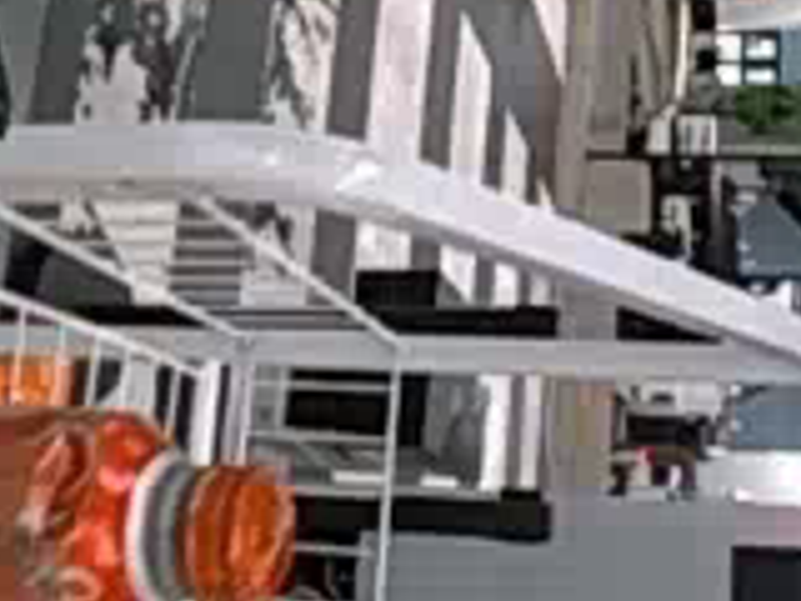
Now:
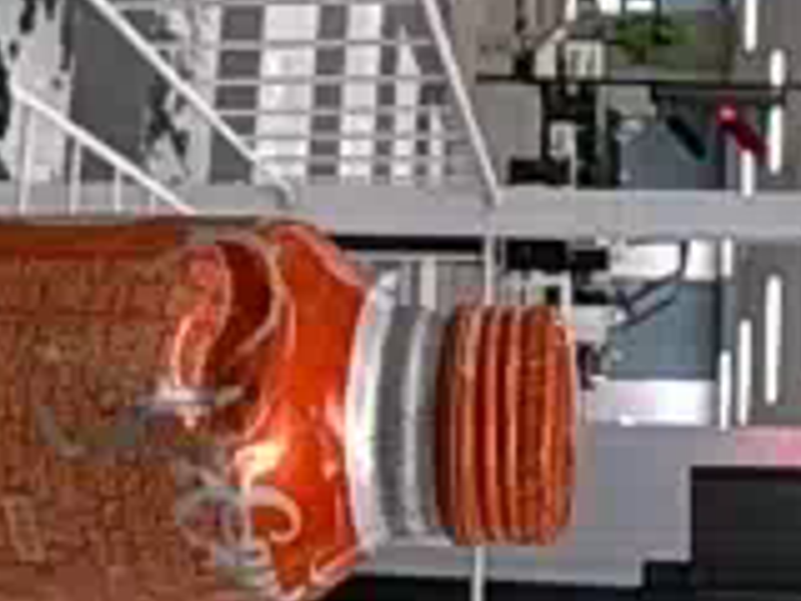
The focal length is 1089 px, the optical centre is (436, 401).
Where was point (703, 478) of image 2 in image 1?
[742, 557]
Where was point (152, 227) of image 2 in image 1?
[34, 420]
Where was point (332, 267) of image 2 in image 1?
[130, 444]
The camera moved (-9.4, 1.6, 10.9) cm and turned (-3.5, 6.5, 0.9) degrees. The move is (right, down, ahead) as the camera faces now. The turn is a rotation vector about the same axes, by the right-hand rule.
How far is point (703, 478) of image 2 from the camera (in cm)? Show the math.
Same point in image 1: (742, 557)
Lens distortion: small
Corrected for the turn = (742, 557) rotated by (3.5, -6.5, -0.9) degrees = (612, 483)
Parallax in x = 612 - 703 = -91 px
Pixels from centre = 612 - 436 = 176 px
Depth = (focal length × move right - pixels from centre × move ahead) / parallax = (1089 × (-9.4) - 176 × 10.9) / (-91) = (-10236.6 - 1918.4) / (-91) = -12155 / (-91) = 133.6 cm
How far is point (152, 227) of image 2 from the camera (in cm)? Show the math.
Same point in image 1: (34, 420)
Lens distortion: small
Corrected for the turn = (34, 420) rotated by (3.5, -6.5, -0.9) degrees = (-114, 360)
Parallax in x = -114 - 152 = -266 px
Pixels from centre = -114 - 436 = -550 px
Depth = (focal length × move right - pixels from centre × move ahead) / parallax = (1089 × (-9.4) - (-550) × 10.9) / (-266) = (-10236.6 - (-5995)) / (-266) = -4241.6 / (-266) = 15.9 cm
